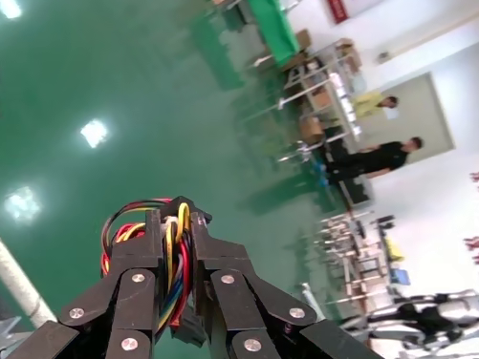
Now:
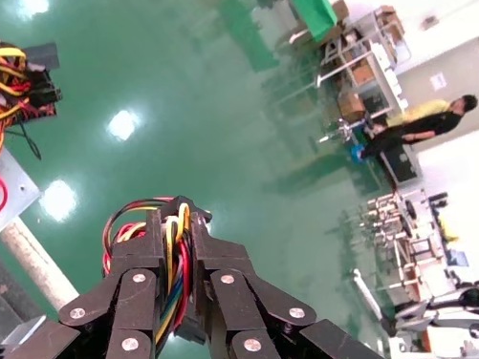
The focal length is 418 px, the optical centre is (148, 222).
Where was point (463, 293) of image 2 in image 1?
[399, 307]
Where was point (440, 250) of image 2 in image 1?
[385, 268]
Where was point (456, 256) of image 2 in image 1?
[399, 274]
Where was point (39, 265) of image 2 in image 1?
out of view
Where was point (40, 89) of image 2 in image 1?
out of view
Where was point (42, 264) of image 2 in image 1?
out of view
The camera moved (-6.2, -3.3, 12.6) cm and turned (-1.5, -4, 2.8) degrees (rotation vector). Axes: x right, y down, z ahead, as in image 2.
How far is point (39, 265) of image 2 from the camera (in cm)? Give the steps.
In image 1: out of view, so can't triangulate
Depth ≈ 40.5 cm
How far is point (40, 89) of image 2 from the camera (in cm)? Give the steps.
In image 1: out of view, so can't triangulate
Depth ≈ 25.4 cm
